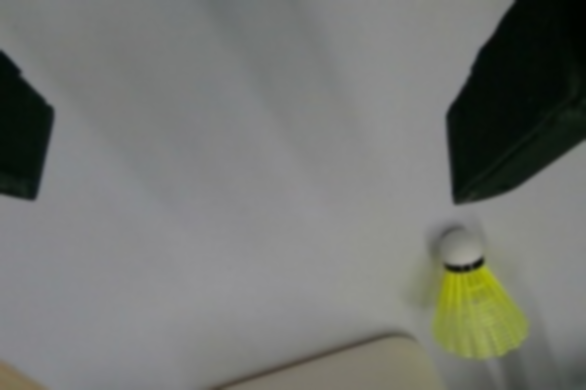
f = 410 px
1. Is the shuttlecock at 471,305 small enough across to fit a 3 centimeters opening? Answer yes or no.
no
